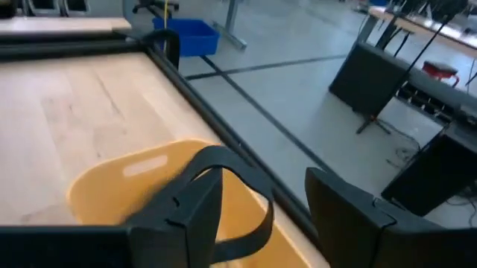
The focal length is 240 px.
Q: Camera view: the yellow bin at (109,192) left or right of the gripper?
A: left
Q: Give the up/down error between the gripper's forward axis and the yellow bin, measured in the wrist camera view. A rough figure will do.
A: down 8 cm
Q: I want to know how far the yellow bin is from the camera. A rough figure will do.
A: about 23 cm
